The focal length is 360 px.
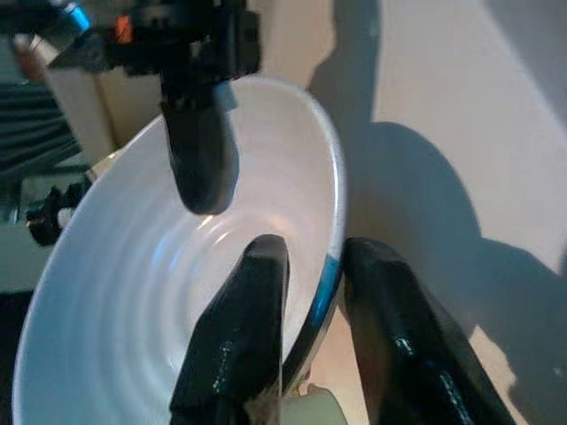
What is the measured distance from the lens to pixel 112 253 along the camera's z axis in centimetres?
20.4

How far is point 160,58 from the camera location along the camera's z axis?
16.0cm

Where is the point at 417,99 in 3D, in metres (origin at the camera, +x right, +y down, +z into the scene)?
(0.065, -0.056, 0.178)

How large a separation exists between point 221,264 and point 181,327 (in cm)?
4.0

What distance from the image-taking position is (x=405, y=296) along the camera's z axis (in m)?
0.07

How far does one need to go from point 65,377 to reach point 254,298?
15.6cm

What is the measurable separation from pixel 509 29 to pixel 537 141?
50 mm

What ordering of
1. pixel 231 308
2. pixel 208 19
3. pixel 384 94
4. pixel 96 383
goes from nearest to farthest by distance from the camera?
1. pixel 231 308
2. pixel 208 19
3. pixel 96 383
4. pixel 384 94

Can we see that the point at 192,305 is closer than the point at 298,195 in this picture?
No

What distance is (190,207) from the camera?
0.672 feet

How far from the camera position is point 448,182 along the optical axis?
6.37 inches

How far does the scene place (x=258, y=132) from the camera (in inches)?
6.82

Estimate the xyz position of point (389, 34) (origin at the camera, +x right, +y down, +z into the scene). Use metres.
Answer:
(0.056, -0.097, 0.194)

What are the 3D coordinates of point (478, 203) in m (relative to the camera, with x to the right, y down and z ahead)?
(0.079, -0.004, 0.146)

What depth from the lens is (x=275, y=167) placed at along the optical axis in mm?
173

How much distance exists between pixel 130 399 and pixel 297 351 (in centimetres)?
12.2

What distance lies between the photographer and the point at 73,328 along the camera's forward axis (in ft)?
0.61

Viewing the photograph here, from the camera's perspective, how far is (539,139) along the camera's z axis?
4.74 inches

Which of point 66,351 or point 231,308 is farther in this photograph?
point 66,351

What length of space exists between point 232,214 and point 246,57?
8.1 centimetres

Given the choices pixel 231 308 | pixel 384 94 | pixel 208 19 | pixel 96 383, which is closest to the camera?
pixel 231 308

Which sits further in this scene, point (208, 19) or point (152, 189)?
point (152, 189)

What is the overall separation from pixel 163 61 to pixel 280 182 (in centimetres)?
7.6
